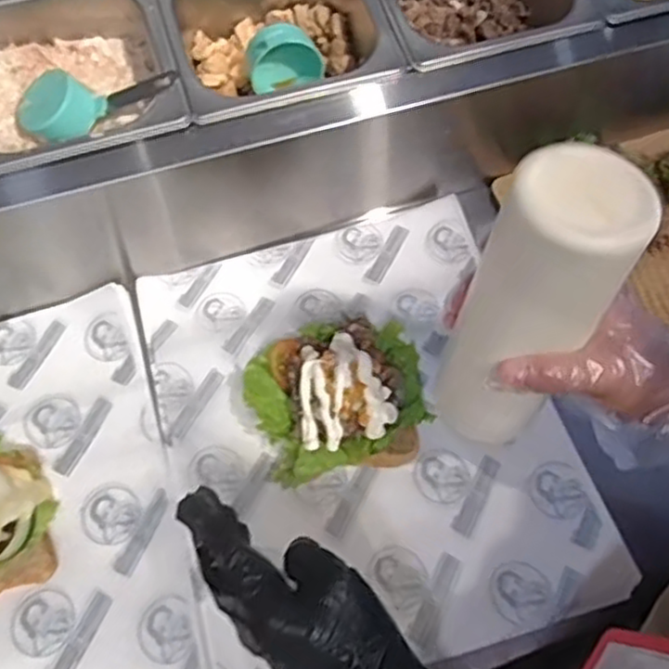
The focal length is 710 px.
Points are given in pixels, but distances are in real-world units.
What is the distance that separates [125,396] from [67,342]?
74 mm

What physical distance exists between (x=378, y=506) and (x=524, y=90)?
0.386 meters

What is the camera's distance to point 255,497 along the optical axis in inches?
21.62

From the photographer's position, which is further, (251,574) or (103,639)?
(103,639)

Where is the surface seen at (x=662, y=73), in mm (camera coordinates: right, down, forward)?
(337, -267, 701)

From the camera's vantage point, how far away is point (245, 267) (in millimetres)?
632

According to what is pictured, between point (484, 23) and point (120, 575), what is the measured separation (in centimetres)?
56.5

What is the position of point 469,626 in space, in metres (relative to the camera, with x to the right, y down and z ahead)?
(0.094, 0.203, 0.513)

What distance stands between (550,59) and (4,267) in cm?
49.9

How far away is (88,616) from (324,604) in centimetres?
20.1

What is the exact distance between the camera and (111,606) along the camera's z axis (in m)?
0.514

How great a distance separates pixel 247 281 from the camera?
627 mm

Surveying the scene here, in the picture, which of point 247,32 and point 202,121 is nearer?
point 202,121

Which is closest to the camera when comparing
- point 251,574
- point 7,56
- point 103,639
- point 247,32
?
point 251,574

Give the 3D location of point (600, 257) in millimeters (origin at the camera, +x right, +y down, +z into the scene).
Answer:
(115, -34, 303)

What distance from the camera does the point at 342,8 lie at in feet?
2.041

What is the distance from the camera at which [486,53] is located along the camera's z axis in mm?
554

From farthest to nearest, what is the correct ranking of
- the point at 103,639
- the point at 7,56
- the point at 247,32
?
the point at 247,32 → the point at 7,56 → the point at 103,639

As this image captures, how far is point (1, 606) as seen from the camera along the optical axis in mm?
508

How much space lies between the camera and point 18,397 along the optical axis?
0.582m

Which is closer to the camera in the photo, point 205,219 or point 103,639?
point 103,639

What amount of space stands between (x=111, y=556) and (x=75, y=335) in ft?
0.606

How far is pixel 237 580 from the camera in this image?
41.7 centimetres
